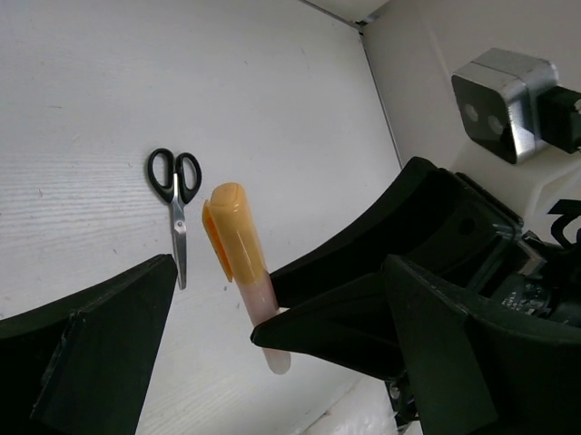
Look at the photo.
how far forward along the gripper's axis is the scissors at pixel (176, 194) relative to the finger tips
The scissors at pixel (176, 194) are 7.7 in ahead.
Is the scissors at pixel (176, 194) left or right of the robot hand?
left
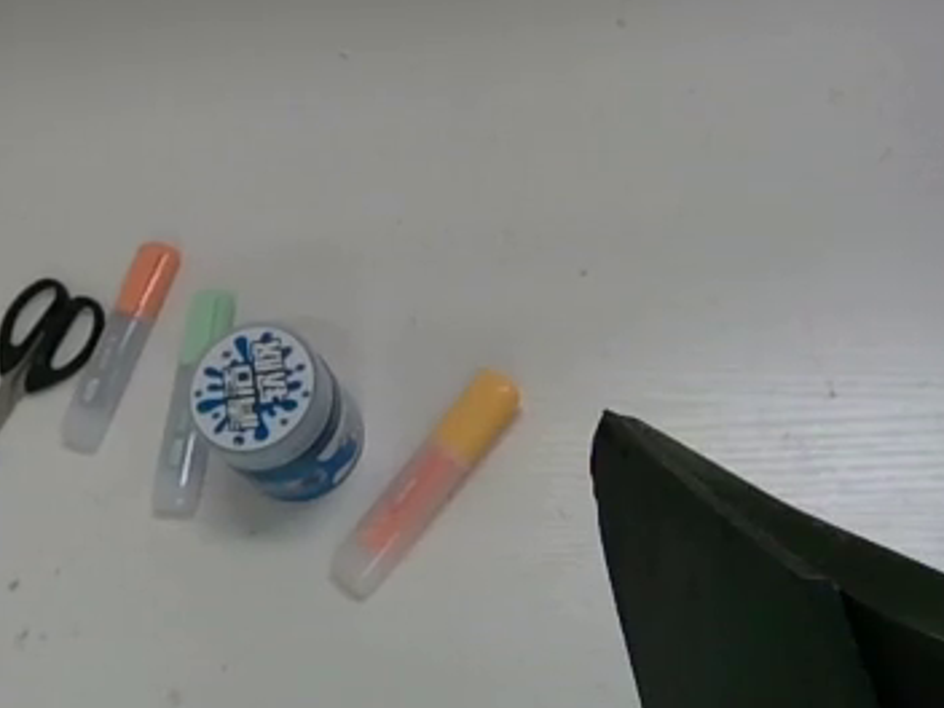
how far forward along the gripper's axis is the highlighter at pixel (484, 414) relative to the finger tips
The highlighter at pixel (484, 414) is 7.6 in ahead.
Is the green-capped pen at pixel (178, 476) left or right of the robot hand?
left
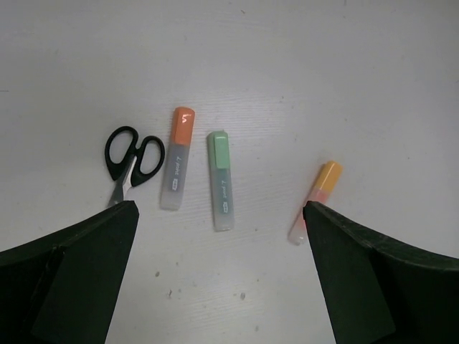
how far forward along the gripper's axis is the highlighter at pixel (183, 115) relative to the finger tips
The highlighter at pixel (183, 115) is 7.0 in ahead.
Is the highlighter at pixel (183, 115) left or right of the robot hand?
left
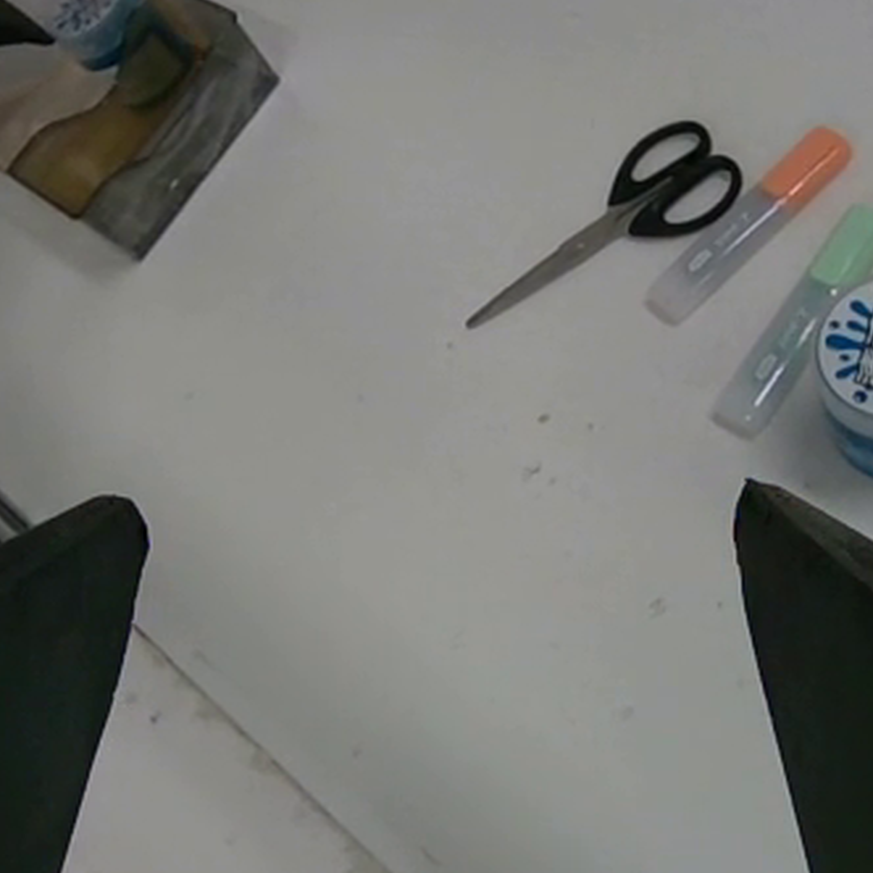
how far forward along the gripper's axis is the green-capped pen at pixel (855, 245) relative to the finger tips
The green-capped pen at pixel (855, 245) is 10.3 in ahead.
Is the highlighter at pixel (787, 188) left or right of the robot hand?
right
